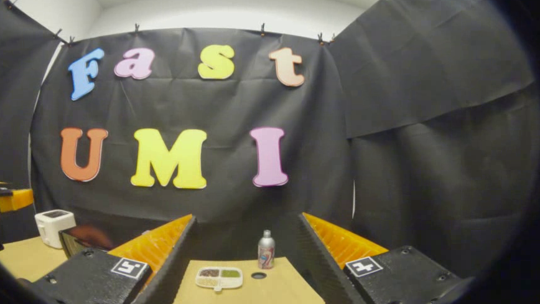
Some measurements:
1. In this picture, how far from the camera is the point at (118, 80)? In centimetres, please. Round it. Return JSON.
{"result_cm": 76}
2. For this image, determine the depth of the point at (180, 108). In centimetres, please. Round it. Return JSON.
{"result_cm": 87}
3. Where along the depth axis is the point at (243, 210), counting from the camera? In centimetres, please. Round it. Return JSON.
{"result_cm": 88}
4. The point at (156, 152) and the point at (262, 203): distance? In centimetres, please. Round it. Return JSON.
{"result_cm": 56}
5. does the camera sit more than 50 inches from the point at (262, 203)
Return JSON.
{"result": false}
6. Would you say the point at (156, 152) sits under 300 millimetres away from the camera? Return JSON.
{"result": false}
